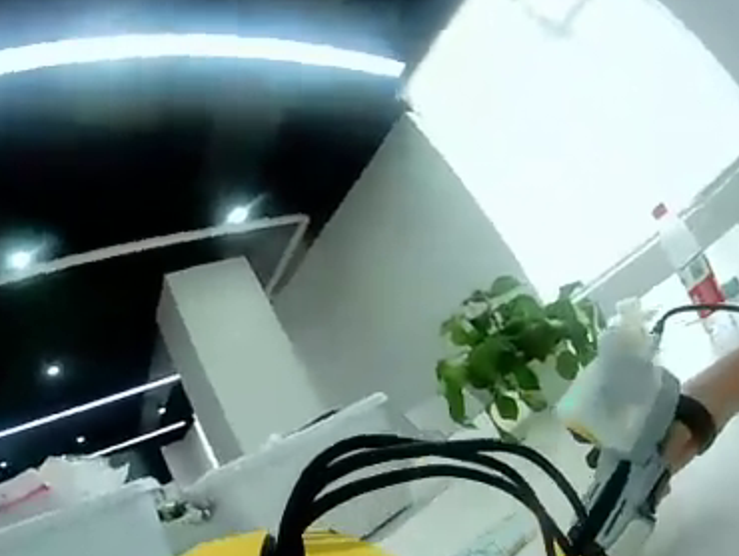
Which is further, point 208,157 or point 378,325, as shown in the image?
point 378,325

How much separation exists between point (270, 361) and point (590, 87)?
114.71 inches

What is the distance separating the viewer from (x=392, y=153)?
10.524 ft

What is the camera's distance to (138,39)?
4.544ft

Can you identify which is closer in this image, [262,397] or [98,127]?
[98,127]

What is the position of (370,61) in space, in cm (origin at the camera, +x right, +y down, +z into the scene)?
(6.2, -133.7, 236.7)

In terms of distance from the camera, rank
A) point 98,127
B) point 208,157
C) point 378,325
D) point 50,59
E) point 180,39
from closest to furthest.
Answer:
point 50,59 < point 180,39 < point 98,127 < point 208,157 < point 378,325

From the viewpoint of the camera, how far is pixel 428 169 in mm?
2996

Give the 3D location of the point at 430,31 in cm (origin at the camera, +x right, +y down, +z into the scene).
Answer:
(51.6, -176.5, 264.3)

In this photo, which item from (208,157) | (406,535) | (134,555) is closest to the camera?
(134,555)

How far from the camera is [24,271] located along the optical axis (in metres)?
2.120

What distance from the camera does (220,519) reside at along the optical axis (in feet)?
2.033

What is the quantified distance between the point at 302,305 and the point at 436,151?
92.26 inches

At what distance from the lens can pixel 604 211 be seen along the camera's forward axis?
215.0 cm

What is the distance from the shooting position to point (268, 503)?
0.612m

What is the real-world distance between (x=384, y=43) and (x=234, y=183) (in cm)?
155.7

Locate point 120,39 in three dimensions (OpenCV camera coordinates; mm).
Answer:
(-957, -1045, 1327)

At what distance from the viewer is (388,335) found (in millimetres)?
3589

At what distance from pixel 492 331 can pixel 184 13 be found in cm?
211.8

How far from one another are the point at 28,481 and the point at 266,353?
2.713 metres

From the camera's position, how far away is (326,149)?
330.3 cm

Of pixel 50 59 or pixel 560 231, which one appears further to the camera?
pixel 560 231

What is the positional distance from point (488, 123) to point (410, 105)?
679mm
